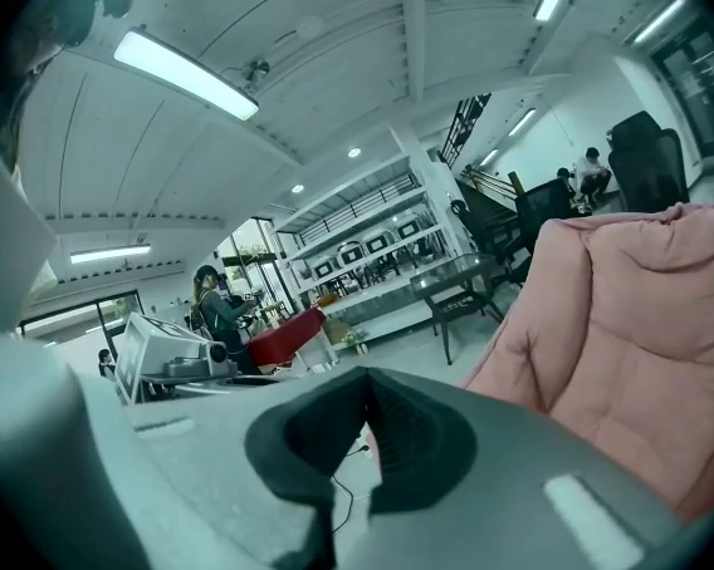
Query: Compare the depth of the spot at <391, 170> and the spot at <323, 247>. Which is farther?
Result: The farther one is the spot at <323, 247>.
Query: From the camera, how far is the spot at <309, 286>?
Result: About 2.40 m from the camera.
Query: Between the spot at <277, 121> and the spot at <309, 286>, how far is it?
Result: Around 2.11 m, point to point.
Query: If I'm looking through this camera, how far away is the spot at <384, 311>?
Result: 2.53 m, roughly.
